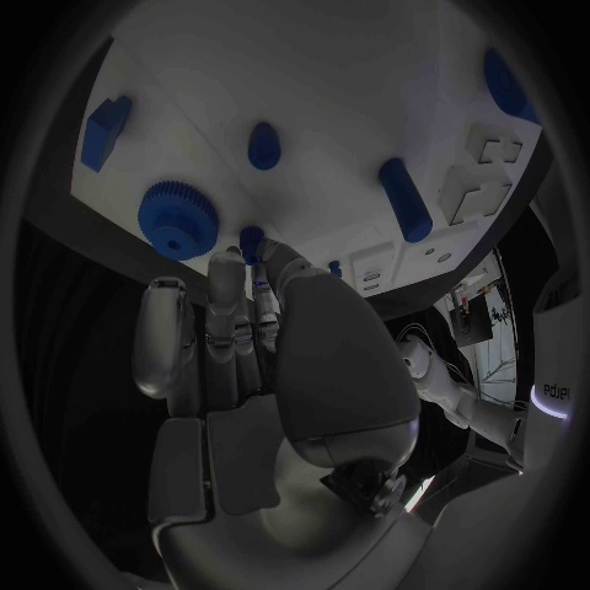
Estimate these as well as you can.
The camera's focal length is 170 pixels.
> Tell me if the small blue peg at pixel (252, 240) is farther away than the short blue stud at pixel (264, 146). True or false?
True.
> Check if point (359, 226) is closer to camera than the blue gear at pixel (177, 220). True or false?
False.
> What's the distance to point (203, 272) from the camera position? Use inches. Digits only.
6.9
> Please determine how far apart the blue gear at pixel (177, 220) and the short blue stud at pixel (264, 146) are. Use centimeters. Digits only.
7.2
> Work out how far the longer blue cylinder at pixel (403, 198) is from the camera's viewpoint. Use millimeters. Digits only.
67
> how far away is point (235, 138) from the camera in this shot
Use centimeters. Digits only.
6.1
